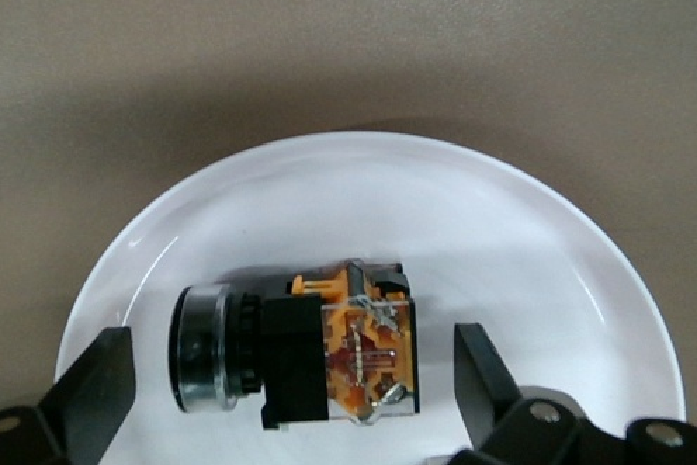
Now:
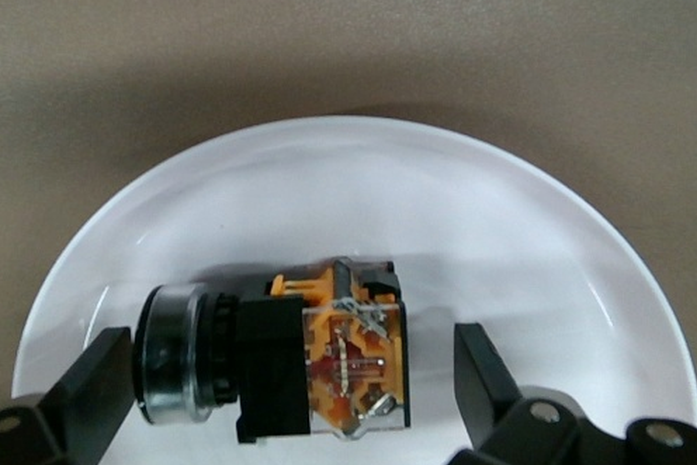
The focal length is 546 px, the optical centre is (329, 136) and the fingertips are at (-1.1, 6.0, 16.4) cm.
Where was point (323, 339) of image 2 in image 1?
[340, 333]
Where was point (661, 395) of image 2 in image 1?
[649, 388]
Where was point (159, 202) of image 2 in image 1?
[187, 211]
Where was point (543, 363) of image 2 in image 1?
[541, 356]
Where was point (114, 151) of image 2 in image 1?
[145, 163]
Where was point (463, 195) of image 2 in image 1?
[465, 202]
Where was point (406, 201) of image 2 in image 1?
[413, 207]
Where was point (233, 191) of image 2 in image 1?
[254, 200]
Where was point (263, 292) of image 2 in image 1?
[284, 291]
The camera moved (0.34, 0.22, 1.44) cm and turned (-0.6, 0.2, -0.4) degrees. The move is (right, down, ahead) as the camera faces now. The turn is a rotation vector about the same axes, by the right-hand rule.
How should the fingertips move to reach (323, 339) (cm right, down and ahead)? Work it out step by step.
Match in image 1: (340, 333)
Lens distortion: small
Corrected for the turn = (340, 333) rotated by (0.6, -0.2, 0.4) degrees = (337, 327)
Shift in x = 337 - 323 = 14 px
Pixels from centre = 337 - 329 = 8 px
Depth = (focal length * move right - pixels from centre * move ahead) / shift = (546 * 0.34 - 8 * 1.44) / 14 = (185.64 - 11.52) / 14 = 174.12 / 14 = 12.4 cm
Right of the camera = (x - centre x) * depth / focal length = (323 - 329) * 12.4 / 546 = -0.1 cm
Down from the camera = (y - centre y) * depth / focal length = (339 - 136) * 12.4 / 546 = 4.6 cm
Offset = (right, down, depth) - fingertips = (-0.1, 4.6, 12.4) - (-1.1, 6.0, 16.4) = (1.0, -1.4, -4.0) cm
Between the fingers? maybe
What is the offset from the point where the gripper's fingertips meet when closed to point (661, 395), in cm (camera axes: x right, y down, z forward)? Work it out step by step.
Match in image 1: (649, 388)
Lens distortion: small
Corrected for the turn = (649, 388) rotated by (0.6, -0.2, 0.4) degrees = (643, 383)
Shift in x = 643 - 661 = -18 px
Pixels from centre = 643 - 329 = 314 px
Depth = (focal length * move right - pixels from centre * move ahead) / shift = (546 * 0.34 - 314 * 1.44) / (-18) = (185.64 - 452.16) / (-18) = -266.52 / (-18) = 14.8 cm
Right of the camera = (x - centre x) * depth / focal length = (661 - 329) * 14.8 / 546 = 9.0 cm
Down from the camera = (y - centre y) * depth / focal length = (395 - 136) * 14.8 / 546 = 7.0 cm
Offset = (right, down, depth) - fingertips = (9.0, 7.0, 14.8) - (-1.1, 6.0, 16.4) = (10.1, 1.0, -1.6) cm
Between the fingers? no
